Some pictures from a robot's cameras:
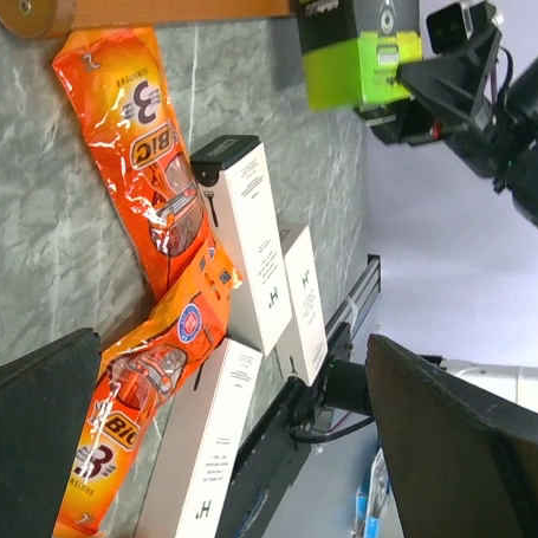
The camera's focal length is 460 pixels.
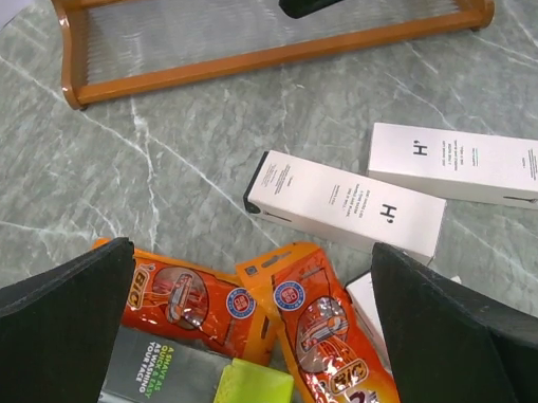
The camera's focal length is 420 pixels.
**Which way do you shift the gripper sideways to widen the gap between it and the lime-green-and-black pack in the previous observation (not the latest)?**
Left

